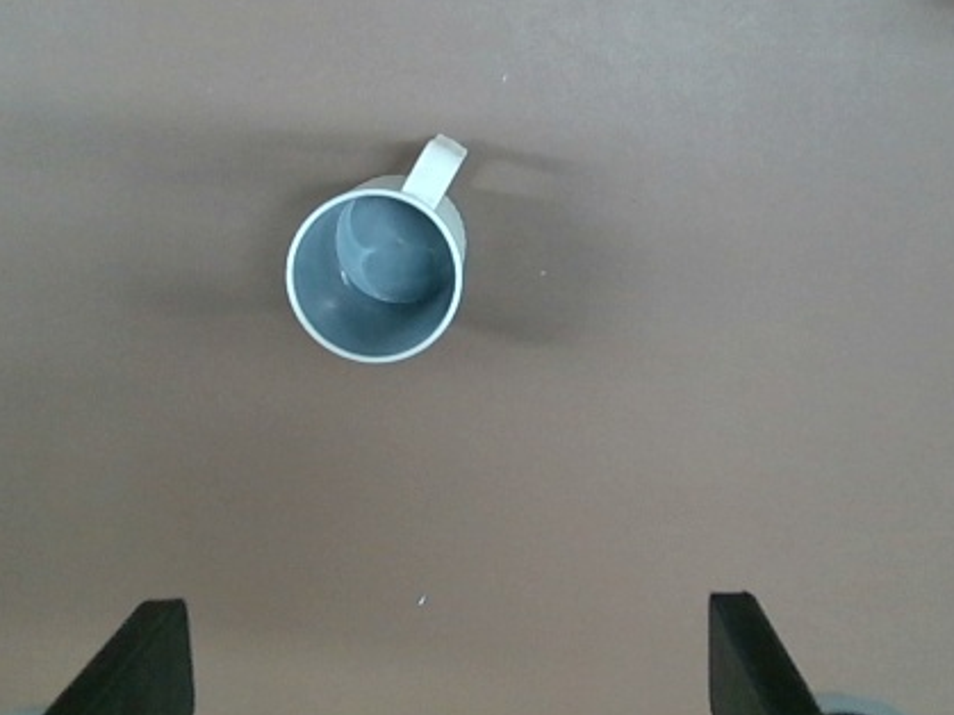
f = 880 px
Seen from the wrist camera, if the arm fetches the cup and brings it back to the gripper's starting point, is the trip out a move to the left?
yes
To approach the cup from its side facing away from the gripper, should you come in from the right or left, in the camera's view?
left
